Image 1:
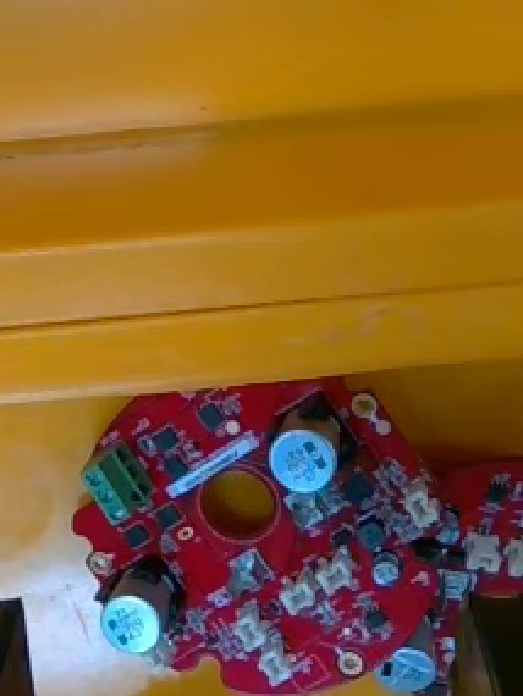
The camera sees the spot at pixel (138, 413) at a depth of 251 mm.
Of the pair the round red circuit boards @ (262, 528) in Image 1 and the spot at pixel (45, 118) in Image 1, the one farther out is the round red circuit boards @ (262, 528) in Image 1.
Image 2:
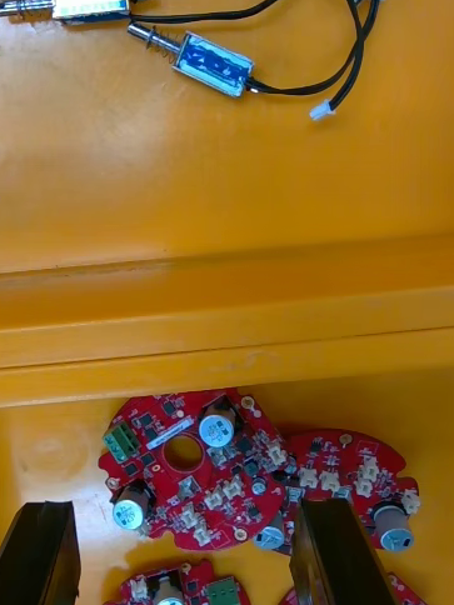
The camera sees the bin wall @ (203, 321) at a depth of 171 mm.
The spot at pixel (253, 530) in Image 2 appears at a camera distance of 247 mm.
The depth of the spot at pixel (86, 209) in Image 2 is 217 mm.
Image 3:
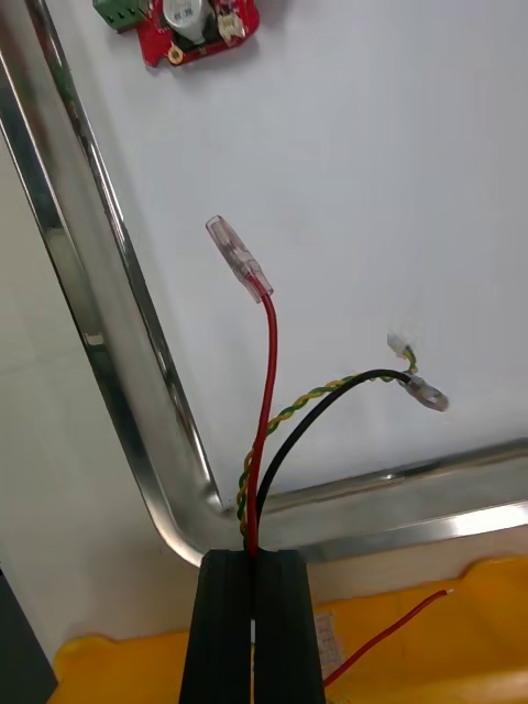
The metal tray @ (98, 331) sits 184 mm from the camera.
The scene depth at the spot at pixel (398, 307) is 197 mm.
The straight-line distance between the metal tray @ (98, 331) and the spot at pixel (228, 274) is 63 mm.
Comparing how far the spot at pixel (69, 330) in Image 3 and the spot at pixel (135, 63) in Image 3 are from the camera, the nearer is the spot at pixel (135, 63) in Image 3.
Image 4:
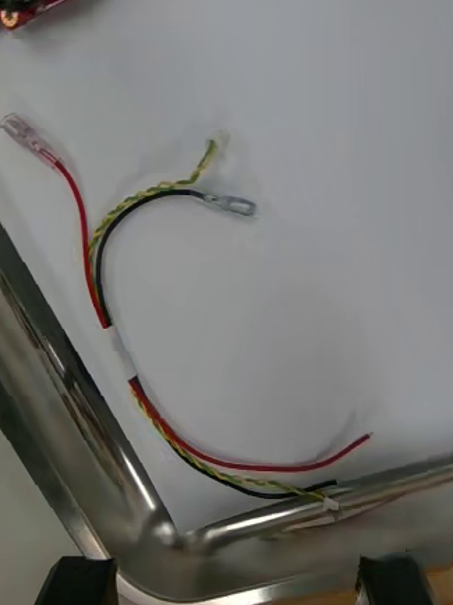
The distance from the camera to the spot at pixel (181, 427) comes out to 225 mm.
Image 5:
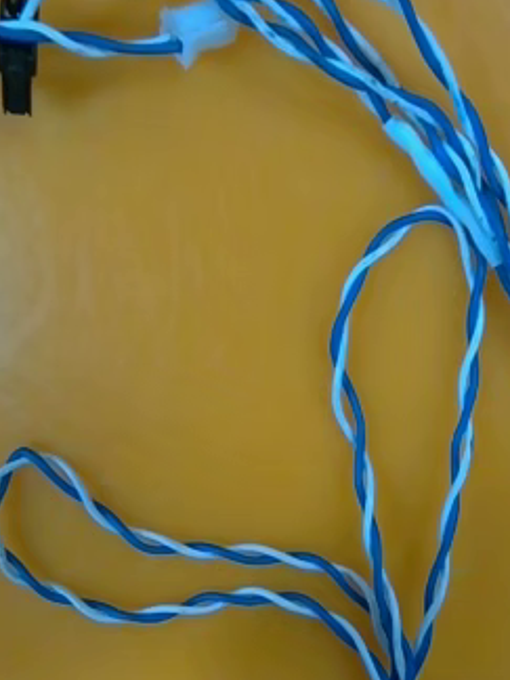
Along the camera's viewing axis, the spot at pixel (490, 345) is 109 mm out.
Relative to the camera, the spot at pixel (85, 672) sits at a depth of 122 mm.
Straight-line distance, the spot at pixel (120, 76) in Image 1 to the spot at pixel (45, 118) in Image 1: 21 mm.
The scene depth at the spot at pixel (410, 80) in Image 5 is 103 mm.
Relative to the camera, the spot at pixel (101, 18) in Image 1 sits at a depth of 211 mm.
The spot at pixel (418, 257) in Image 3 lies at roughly 191 mm from the camera.
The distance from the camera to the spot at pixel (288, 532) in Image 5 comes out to 116 mm.
